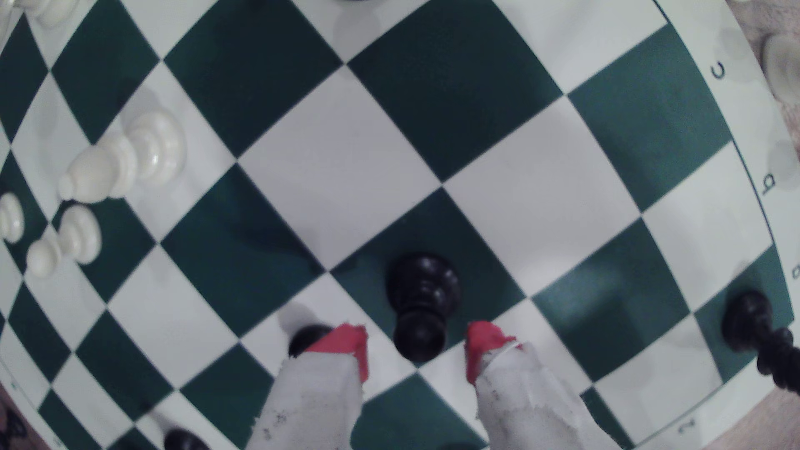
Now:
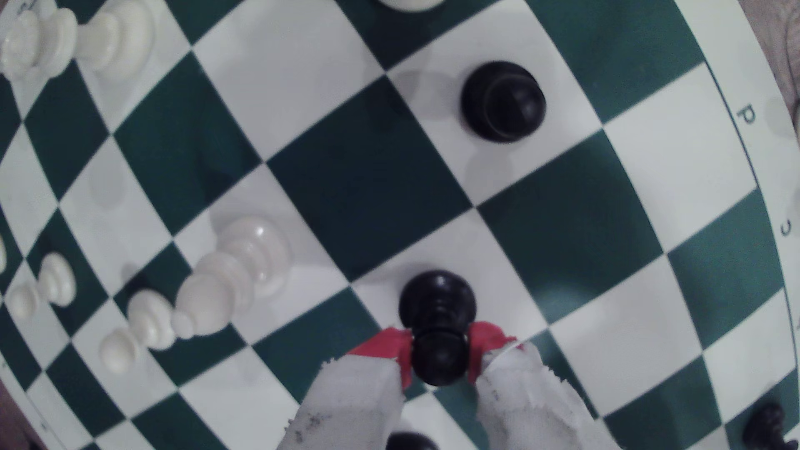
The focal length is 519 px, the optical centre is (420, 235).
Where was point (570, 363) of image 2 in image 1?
[476, 228]
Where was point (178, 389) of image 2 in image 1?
[106, 306]
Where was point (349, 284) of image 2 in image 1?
[236, 161]
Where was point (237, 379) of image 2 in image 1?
[152, 282]
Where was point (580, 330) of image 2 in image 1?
[479, 187]
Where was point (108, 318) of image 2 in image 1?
[49, 244]
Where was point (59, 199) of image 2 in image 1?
[11, 141]
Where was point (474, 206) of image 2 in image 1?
[344, 64]
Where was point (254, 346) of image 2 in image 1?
[162, 243]
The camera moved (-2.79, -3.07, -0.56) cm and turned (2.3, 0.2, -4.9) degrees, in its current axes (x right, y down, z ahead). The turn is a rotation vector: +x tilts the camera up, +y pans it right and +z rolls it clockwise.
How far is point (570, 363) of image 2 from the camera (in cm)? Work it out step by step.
Match in image 1: (476, 228)
Lens distortion: too large to triangulate
Depth by eye ≈ 13.2 cm
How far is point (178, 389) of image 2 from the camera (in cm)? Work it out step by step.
Match in image 1: (106, 306)
Lens distortion: too large to triangulate
Depth by eye ≈ 14.5 cm
